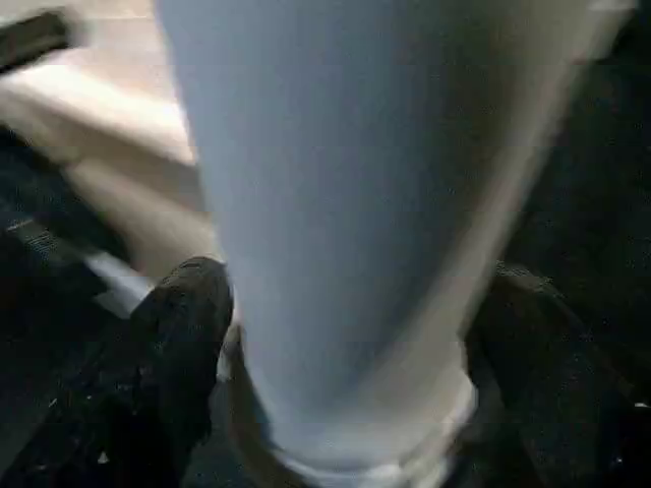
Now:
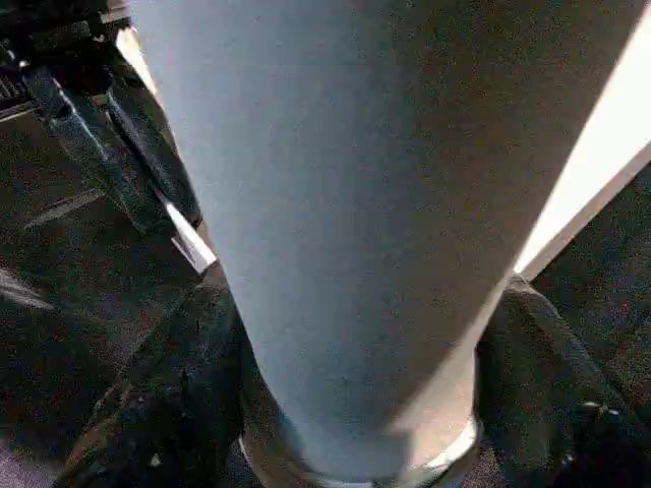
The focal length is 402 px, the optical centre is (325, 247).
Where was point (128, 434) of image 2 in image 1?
on the gripper
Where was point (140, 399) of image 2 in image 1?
on the gripper
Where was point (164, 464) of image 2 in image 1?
on the gripper
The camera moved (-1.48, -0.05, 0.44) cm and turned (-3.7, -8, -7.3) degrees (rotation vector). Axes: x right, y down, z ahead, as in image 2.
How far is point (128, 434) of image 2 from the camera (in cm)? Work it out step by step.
Same point in image 1: it moves with the camera, so can't triangulate
Depth by eye ≈ 5.6 cm
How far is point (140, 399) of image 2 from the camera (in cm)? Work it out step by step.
Same point in image 1: it moves with the camera, so can't triangulate
Depth by eye ≈ 6.0 cm
